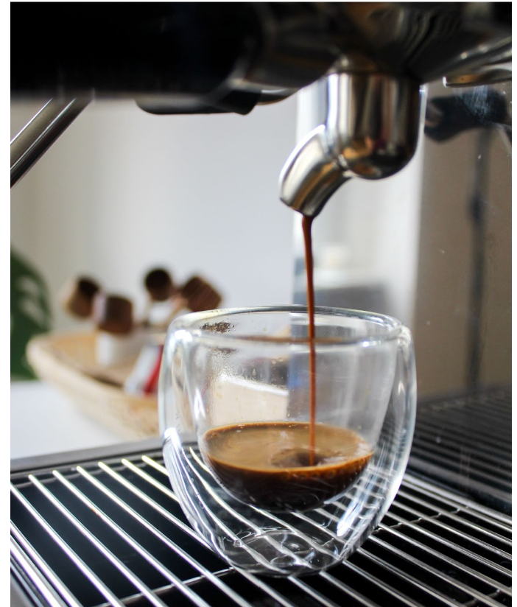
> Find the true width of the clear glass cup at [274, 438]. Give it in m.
0.066 m
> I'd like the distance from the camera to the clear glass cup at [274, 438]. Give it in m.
0.252 m
